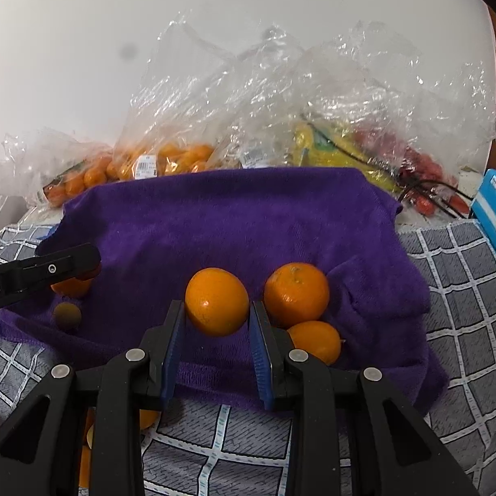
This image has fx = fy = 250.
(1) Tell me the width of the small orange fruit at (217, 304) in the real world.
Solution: 0.030 m
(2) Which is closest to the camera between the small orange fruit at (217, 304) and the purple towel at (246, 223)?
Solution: the small orange fruit
